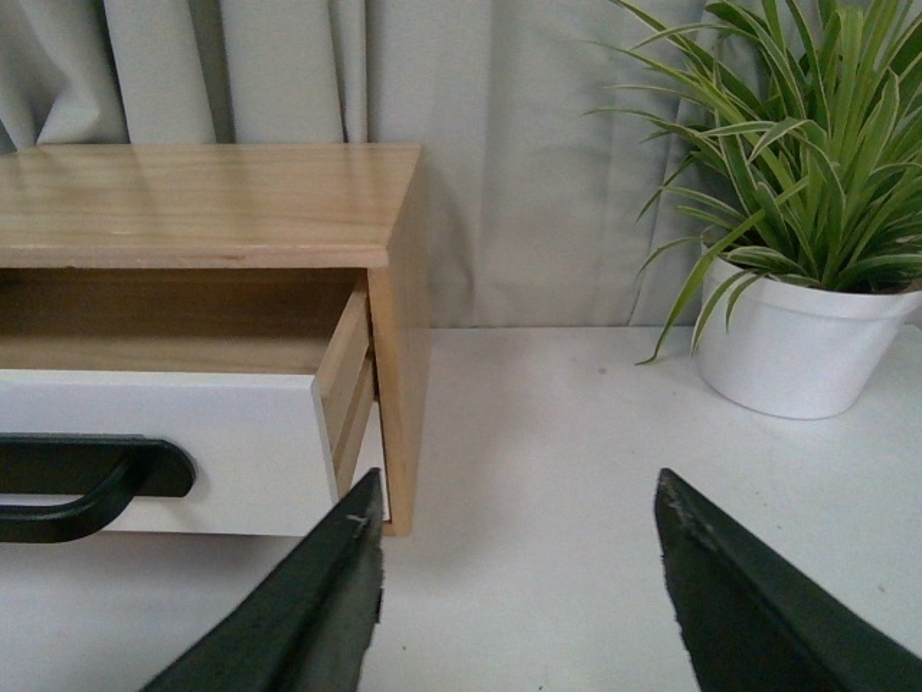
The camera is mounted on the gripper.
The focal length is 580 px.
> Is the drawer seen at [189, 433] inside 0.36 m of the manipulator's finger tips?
yes
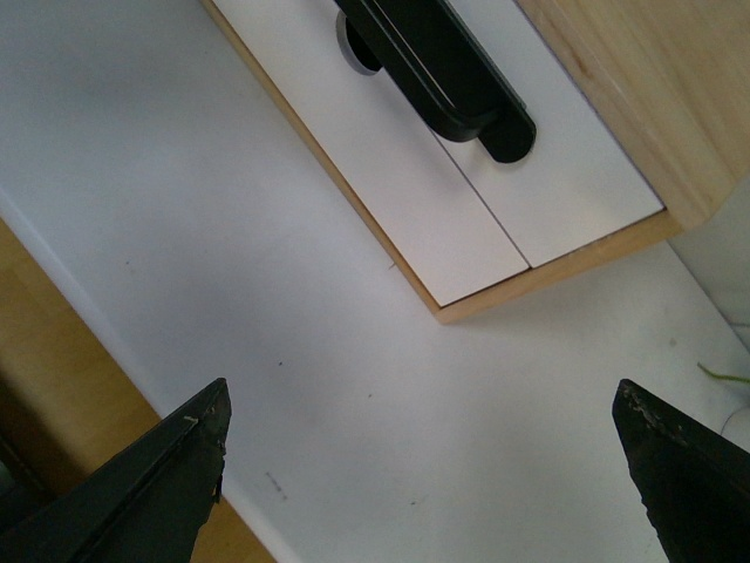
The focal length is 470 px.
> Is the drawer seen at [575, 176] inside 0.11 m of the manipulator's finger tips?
no
